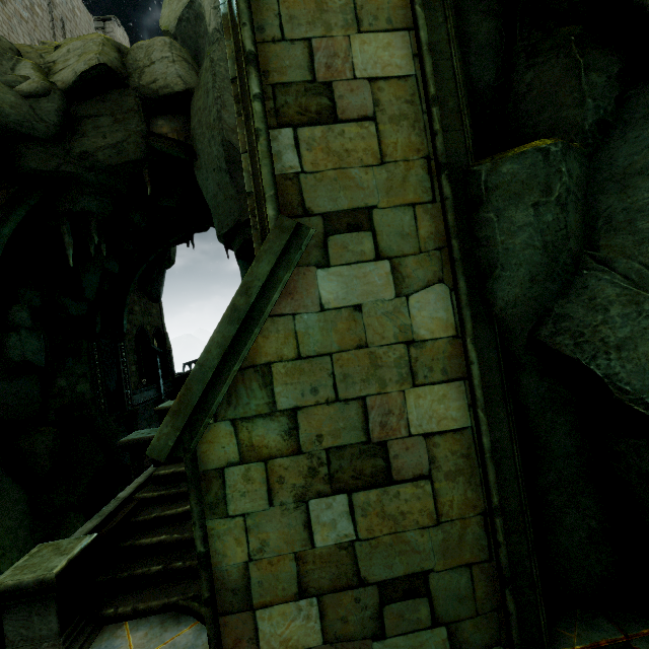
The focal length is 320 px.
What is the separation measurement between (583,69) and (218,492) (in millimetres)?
4983

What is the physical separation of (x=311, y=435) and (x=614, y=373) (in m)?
2.38

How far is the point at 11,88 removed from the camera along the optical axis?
11750mm

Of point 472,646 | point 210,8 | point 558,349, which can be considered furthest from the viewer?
point 210,8

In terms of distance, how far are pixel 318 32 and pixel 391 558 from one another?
4.77 m

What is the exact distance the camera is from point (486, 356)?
2.94 meters

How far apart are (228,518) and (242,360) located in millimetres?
1351

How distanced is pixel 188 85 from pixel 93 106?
12.6 feet

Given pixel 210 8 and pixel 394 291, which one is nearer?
pixel 394 291

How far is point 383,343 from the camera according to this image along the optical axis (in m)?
2.92

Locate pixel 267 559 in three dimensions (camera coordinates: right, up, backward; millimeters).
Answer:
(-491, -2011, -2779)

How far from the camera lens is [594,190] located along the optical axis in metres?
2.83

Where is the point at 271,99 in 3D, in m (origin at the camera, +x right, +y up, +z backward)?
(-0.48, 2.02, -2.92)

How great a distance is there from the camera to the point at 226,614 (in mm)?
2740

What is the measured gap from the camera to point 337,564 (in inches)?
111

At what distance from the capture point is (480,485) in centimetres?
294

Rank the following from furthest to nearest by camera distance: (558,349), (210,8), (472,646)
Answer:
(210,8) > (472,646) > (558,349)

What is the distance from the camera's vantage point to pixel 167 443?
266 centimetres

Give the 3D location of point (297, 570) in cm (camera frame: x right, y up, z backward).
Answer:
(-23, -212, -279)

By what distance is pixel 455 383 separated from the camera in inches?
116

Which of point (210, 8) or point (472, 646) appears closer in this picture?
point (472, 646)

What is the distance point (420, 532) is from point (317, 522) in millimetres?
920
